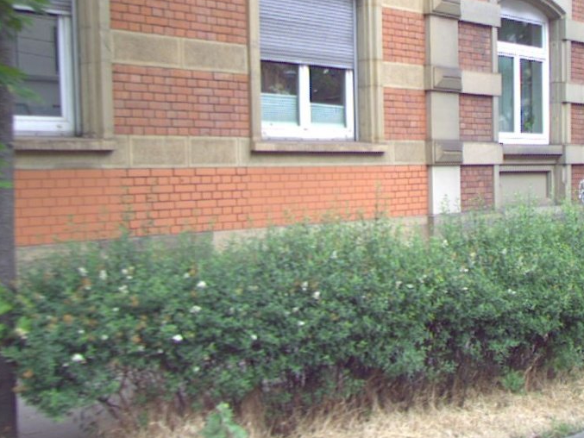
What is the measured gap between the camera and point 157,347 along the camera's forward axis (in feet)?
14.2

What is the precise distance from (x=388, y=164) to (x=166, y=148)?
3.20 m

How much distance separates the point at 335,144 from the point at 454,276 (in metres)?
4.03

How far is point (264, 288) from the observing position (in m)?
4.76

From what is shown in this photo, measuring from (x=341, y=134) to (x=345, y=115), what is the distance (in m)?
0.28

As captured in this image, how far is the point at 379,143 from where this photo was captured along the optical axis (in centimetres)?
1018

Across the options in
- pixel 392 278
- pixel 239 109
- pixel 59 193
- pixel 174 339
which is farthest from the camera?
pixel 239 109

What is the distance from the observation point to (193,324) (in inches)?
174

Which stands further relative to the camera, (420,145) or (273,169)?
(420,145)

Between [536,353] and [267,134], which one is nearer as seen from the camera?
[536,353]

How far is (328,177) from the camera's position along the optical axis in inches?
382

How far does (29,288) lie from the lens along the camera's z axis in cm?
429

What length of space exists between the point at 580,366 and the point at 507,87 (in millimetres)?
6457

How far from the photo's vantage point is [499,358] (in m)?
6.83

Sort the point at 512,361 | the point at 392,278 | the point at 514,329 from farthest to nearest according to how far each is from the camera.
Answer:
1. the point at 512,361
2. the point at 514,329
3. the point at 392,278

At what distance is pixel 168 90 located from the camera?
823 cm

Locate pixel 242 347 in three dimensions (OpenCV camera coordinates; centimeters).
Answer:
(-27, 68, 467)

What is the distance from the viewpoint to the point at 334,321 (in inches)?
199

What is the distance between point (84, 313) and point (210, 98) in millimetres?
4705

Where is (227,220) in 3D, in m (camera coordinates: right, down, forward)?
(-0.65, 0.01, 8.75)

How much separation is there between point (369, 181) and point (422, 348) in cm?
479

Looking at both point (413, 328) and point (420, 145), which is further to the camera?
point (420, 145)

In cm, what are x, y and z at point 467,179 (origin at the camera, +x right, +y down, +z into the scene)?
(236, -50, 1148)
